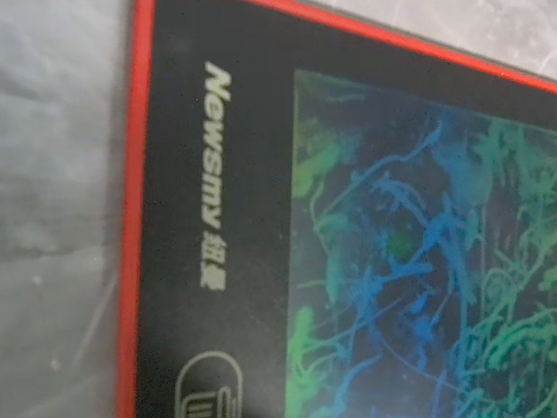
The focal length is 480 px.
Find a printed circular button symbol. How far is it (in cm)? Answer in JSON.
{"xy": [209, 406], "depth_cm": 8.5}
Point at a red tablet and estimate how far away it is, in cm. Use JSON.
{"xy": [429, 265], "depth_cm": 10.9}
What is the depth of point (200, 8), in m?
0.083
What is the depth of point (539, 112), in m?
0.127
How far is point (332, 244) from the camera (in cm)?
9.6
